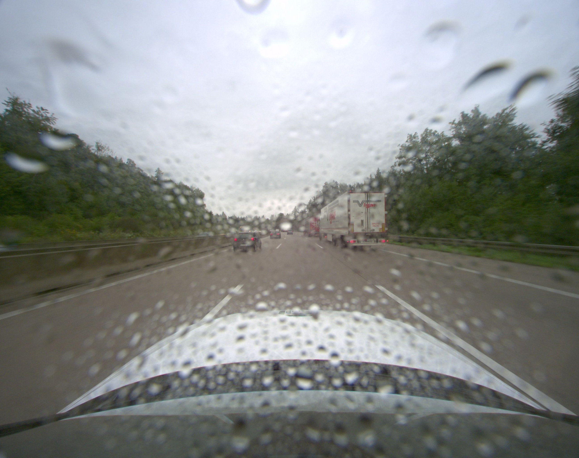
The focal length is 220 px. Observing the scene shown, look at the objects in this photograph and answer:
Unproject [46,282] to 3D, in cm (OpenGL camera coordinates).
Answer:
(-650, -142, -571)

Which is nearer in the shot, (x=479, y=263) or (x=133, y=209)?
(x=479, y=263)

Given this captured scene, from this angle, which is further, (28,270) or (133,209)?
(133,209)

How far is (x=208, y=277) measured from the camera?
280 inches

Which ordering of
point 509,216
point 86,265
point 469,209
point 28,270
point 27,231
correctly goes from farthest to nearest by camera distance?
point 27,231 → point 469,209 → point 509,216 → point 86,265 → point 28,270

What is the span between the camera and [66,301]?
4.96 metres

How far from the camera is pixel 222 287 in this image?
583 centimetres

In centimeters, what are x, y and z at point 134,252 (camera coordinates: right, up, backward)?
(-669, -101, -912)

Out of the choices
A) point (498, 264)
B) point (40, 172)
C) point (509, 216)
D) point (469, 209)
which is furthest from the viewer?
point (40, 172)

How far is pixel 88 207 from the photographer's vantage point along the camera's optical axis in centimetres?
5105

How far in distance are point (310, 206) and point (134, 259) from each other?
3411 centimetres

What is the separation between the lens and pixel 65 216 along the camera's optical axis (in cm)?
3689

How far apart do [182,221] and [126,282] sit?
211ft

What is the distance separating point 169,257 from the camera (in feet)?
37.4

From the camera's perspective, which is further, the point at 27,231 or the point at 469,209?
the point at 27,231

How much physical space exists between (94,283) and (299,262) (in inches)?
283

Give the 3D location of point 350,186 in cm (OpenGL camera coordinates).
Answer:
(354, 253, -1342)

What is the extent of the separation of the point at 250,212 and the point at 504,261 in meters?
12.9

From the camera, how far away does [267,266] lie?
9.22 m

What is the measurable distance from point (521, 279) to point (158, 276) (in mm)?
11149

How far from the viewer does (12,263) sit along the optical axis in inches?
200

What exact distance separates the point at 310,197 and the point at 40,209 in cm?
4828

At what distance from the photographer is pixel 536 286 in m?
5.39
